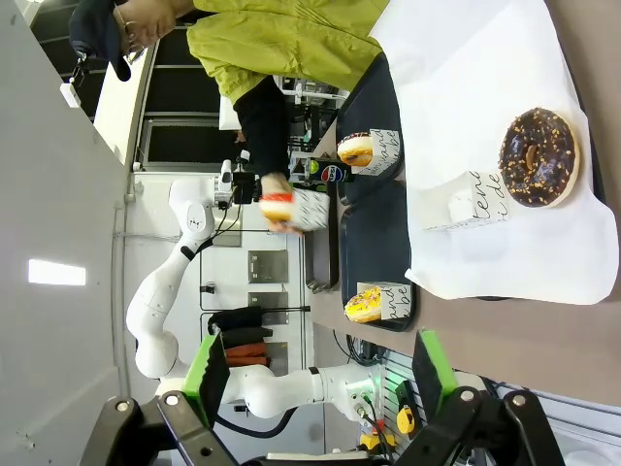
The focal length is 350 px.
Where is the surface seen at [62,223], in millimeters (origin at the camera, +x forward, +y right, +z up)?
(2854, -2445, 158)

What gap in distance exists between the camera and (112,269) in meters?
4.079

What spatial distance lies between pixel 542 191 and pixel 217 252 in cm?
476.8

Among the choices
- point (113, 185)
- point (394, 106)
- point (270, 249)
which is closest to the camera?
point (394, 106)

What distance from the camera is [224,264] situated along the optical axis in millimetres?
4779

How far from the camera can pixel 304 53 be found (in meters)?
0.704

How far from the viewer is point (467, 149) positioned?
0.384m

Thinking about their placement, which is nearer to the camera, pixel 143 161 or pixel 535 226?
pixel 535 226

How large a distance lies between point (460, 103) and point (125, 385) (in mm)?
4956

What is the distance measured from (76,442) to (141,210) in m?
3.238

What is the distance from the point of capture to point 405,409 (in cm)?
77.0

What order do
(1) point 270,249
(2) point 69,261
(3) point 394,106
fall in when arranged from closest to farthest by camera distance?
(3) point 394,106 → (2) point 69,261 → (1) point 270,249

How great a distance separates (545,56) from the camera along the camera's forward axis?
261 millimetres

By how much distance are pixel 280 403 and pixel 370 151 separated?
0.707m

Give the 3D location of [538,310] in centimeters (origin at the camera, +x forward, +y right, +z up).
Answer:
(30.5, 23.4, -7.2)

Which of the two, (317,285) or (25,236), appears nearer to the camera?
(317,285)

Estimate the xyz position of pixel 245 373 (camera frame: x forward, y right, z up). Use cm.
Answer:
(93.5, -18.7, -37.7)

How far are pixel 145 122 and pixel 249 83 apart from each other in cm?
483.3

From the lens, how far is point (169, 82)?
15.838 feet

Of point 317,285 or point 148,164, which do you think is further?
point 148,164

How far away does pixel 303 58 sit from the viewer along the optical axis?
715 mm

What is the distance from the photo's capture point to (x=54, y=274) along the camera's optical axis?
2.695 meters

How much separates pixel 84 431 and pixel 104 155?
3.233 m
